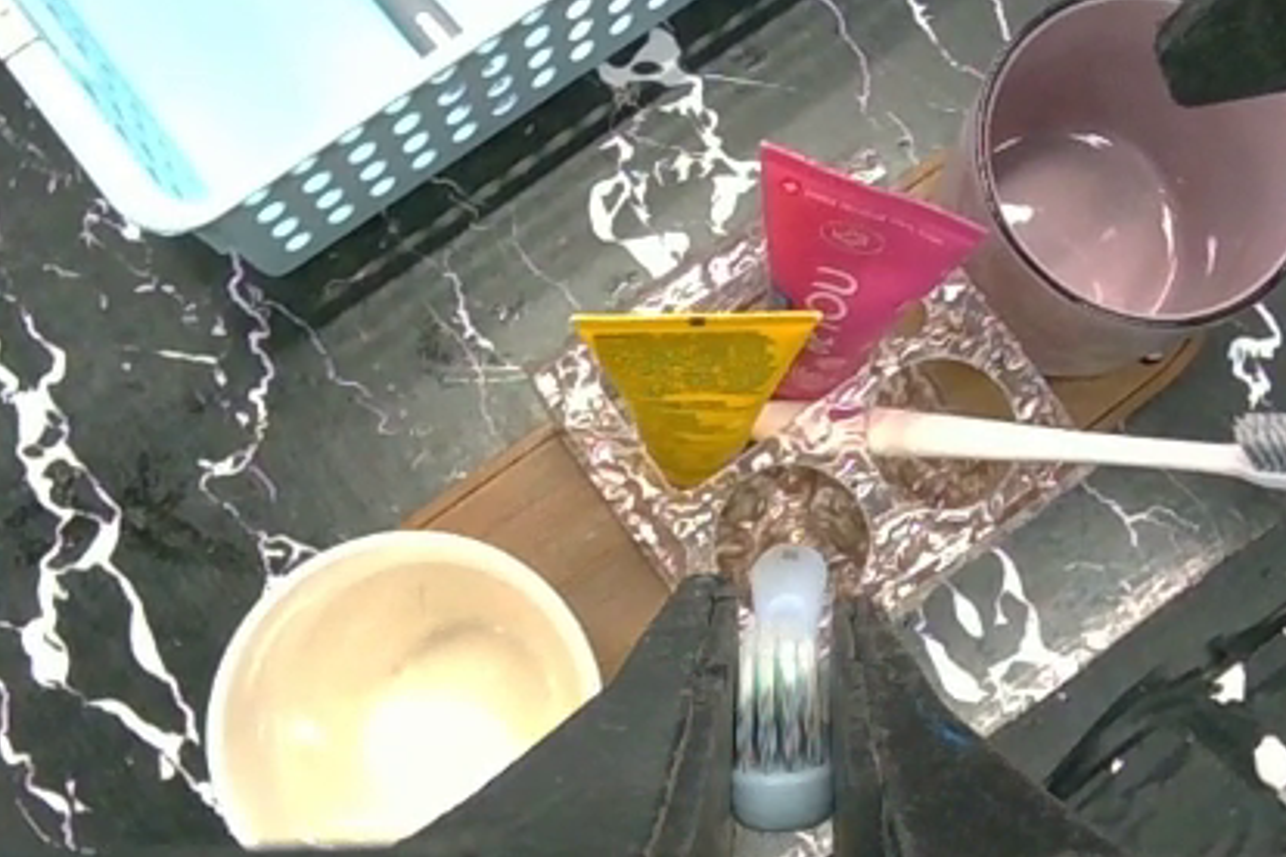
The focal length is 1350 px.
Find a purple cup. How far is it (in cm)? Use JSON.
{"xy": [1144, 200], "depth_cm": 41.4}
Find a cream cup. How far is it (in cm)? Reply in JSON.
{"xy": [405, 666], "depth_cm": 30.0}
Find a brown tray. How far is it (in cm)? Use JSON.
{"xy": [523, 507], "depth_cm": 38.9}
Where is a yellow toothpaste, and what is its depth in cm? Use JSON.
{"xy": [697, 367], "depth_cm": 27.4}
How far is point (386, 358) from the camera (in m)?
0.418
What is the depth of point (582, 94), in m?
0.437
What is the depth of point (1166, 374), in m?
0.415
